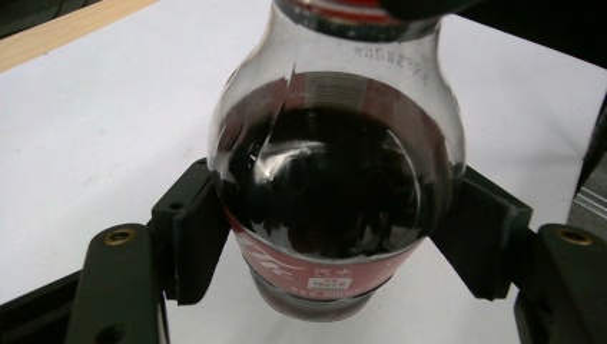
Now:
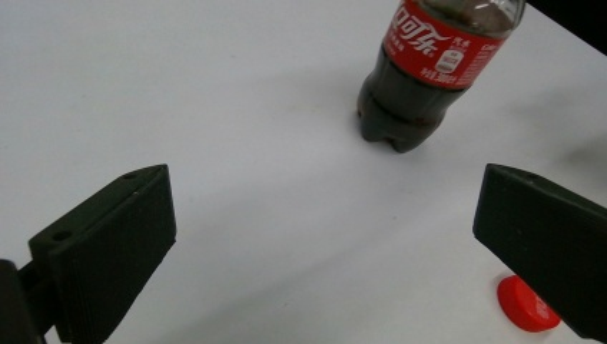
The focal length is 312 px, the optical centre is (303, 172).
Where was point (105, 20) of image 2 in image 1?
out of view
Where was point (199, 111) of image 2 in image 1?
out of view
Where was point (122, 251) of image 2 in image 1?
on the gripper
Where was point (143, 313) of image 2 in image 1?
out of view
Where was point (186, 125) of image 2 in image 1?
out of view
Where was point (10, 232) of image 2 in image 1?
out of view
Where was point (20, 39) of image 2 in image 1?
out of view
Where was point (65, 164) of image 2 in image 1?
out of view
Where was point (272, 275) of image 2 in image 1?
out of view
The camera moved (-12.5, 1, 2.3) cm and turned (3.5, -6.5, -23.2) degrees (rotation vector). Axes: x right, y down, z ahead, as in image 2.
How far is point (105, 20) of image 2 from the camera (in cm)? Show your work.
Same point in image 1: out of view, so can't triangulate
Estimated depth ≈ 25.5 cm
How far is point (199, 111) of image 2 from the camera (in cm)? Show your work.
Same point in image 1: out of view, so can't triangulate
Estimated depth ≈ 21.9 cm
